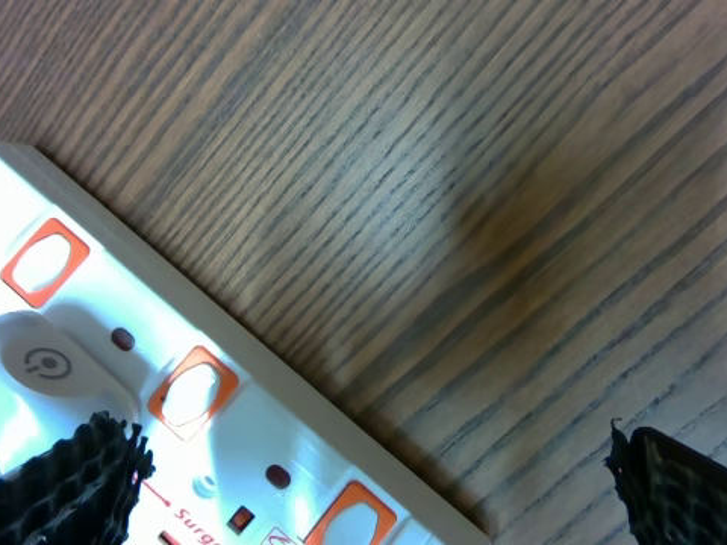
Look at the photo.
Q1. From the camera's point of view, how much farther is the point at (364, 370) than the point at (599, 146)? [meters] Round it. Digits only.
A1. 0.02

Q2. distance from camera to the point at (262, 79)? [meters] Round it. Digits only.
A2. 0.14

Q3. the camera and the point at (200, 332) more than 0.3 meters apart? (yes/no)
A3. no

